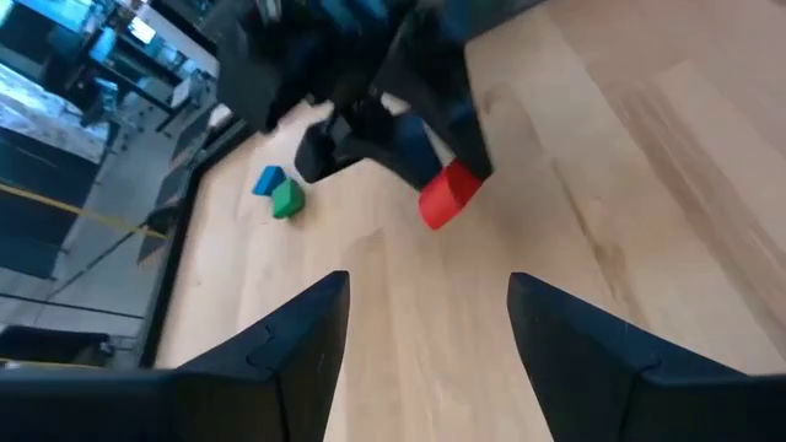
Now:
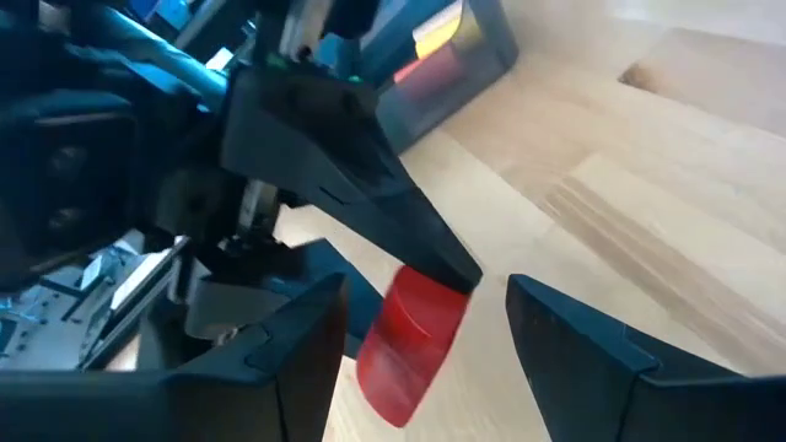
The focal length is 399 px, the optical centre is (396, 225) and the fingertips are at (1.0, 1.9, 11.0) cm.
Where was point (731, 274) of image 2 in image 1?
[754, 197]
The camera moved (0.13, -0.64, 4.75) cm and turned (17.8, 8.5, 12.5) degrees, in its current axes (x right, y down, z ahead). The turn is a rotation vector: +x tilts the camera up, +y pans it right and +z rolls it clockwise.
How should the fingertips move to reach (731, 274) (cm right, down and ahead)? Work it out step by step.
In image 1: (754, 197)
Lens distortion: small
Without the rotation = (754, 197) rotated by (-17.8, -8.5, -12.5) degrees = (659, 255)
Shift in x = 659 - 731 = -72 px
Pixels from centre = 659 - 396 = 263 px
Depth = (focal length * move right - pixels from centre * move ahead) / shift = (399 * 0.13 - 263 * 4.75) / (-72) = (51.87 - 1249.25) / (-72) = -1197.38 / (-72) = 16.6 cm
Right of the camera ≈ 14.1 cm
Down from the camera ≈ 2.1 cm
From the fingertips = (right, down, depth) - fingertips = (14.1, 2.1, 16.6) - (1.0, 1.9, 11.0) = (13.1, 0.2, 5.6) cm
If I closed now, would that point be between the fingertips? no
